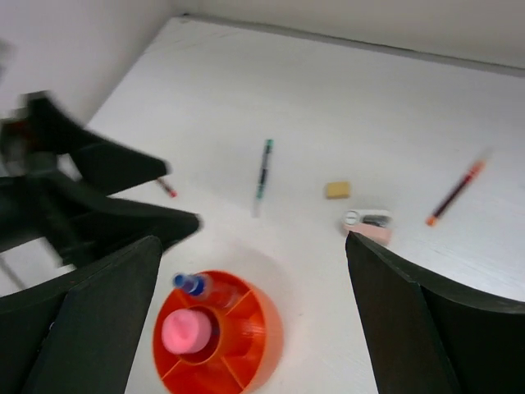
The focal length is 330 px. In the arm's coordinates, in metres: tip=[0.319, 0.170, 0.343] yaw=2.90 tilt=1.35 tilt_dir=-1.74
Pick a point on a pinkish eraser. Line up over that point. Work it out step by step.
Pinkish eraser: at (186, 327)
Spot straight below the gripper: (338, 319)
Offset right in the image: about -0.134 m
Offset up in the image: about -0.017 m
Image right, in the arm's axes = (cos(yaw), sin(yaw)) = (cos(2.90), sin(2.90)) = (-0.971, 0.239)
Image up, in the arm's axes = (-sin(yaw), cos(yaw)) = (-0.239, -0.971)
Move = offset right * image right + offset up * image up = -0.134 * (-0.971, 0.239) + (-0.017) * (-0.239, -0.971) = (0.134, -0.016) m
Target = tip + move = (0.319, 0.170) + (0.134, -0.016) = (0.453, 0.154) m
Distance to move = sqrt(0.134^2 + (-0.016)^2) = 0.135 m
Lined up already (within 0.02 m)? 0.135 >= 0.02, so no
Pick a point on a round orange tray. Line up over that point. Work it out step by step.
Round orange tray: at (239, 359)
Spot straight below the gripper: (338, 319)
Offset right in the image: about -0.116 m
Offset up in the image: about -0.045 m
Image right, in the arm's axes = (cos(yaw), sin(yaw)) = (cos(2.90), sin(2.90)) = (-0.971, 0.239)
Image up, in the arm's axes = (-sin(yaw), cos(yaw)) = (-0.239, -0.971)
Move = offset right * image right + offset up * image up = -0.116 * (-0.971, 0.239) + (-0.045) * (-0.239, -0.971) = (0.123, 0.016) m
Target = tip + move = (0.319, 0.170) + (0.123, 0.016) = (0.442, 0.186) m
Distance to move = sqrt(0.123^2 + 0.016^2) = 0.124 m
Lined up already (within 0.02 m)? 0.124 >= 0.02, so no
